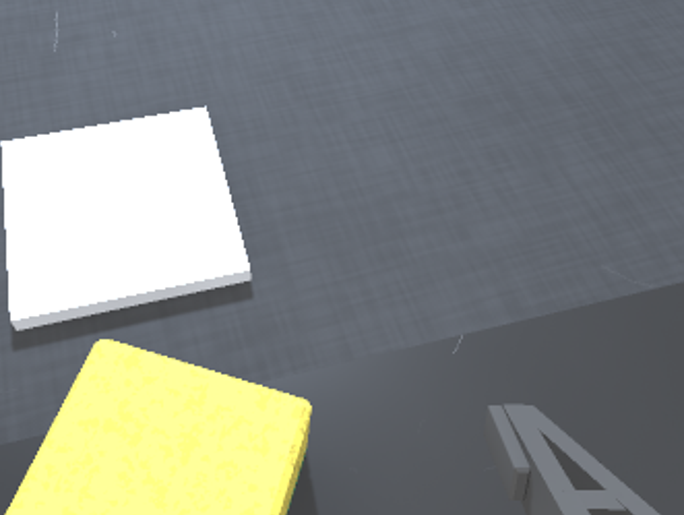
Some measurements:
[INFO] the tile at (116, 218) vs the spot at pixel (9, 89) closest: tile at (116, 218)
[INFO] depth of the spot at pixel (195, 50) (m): 0.304
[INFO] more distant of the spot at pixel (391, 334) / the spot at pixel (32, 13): spot at pixel (32, 13)
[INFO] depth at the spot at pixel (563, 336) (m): 0.241
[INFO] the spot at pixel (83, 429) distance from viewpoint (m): 0.173
